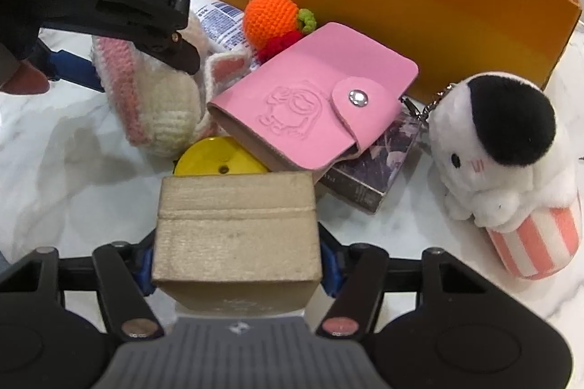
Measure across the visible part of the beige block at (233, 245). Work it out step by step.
Actual span ≈ 4.9 cm
Edges: (154, 247), (318, 243)
Apparent span = sqrt((318 - 154)^2 + (247 - 243)^2) = 164 px
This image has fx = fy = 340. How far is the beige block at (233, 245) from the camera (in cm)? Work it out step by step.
Depth = focal length * actual span / apparent span = 340 * 4.9 / 164 = 10.2 cm
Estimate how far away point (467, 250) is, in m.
0.142
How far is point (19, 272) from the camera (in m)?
0.070
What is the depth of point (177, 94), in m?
0.154
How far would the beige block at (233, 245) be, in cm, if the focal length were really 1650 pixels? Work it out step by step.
Depth = focal length * actual span / apparent span = 1650 * 4.9 / 164 = 49.3 cm
